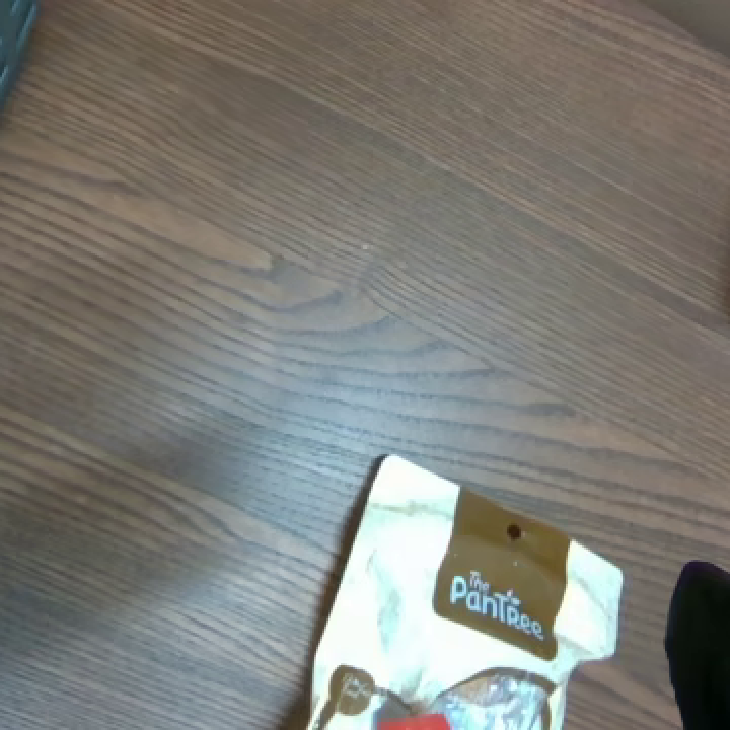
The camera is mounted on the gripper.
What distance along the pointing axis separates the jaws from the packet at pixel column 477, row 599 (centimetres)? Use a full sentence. The along-axis distance from the fingertips to the packet at pixel column 477, row 599 works out to 16.5 centimetres.
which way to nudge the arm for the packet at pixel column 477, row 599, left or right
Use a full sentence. Relative to my fingers, the packet at pixel column 477, row 599 is on my right.
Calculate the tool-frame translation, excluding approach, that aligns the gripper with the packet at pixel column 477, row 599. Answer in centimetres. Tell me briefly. The gripper should go 8.1 centimetres right and 16.8 centimetres down.
